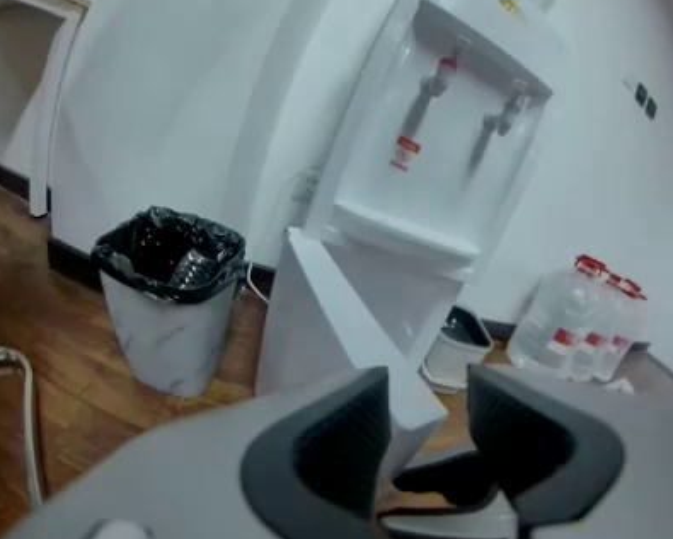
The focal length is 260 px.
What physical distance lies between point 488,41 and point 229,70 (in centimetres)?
44.7

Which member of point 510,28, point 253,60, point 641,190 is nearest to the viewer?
point 510,28

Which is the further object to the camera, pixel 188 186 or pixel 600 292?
pixel 600 292

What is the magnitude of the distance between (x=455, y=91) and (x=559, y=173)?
0.748m

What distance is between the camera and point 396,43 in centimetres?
23.7

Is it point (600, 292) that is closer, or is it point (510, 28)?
point (510, 28)

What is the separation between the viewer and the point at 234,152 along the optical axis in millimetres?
472

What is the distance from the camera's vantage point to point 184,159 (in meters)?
0.476

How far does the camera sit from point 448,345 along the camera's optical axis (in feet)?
1.924

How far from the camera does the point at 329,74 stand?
58.2cm

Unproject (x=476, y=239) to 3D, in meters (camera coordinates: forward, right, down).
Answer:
(0.363, 0.221, -0.046)

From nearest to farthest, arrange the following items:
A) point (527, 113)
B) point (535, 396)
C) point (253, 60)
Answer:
point (535, 396)
point (527, 113)
point (253, 60)

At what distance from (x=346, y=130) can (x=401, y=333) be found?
0.362 meters

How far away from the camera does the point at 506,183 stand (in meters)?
0.319

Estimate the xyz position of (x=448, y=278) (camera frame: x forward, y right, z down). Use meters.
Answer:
(0.410, 0.192, 0.019)

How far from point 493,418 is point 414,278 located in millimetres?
327

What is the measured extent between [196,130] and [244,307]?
0.509 meters

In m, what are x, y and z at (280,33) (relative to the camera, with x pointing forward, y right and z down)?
(0.383, -0.137, -0.436)

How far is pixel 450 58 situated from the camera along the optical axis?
223 mm

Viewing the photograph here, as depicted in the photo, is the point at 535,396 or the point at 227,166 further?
the point at 227,166

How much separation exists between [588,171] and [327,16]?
1.086 meters

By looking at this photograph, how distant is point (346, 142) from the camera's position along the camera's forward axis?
0.960 feet

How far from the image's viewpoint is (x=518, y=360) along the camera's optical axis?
2.678 feet
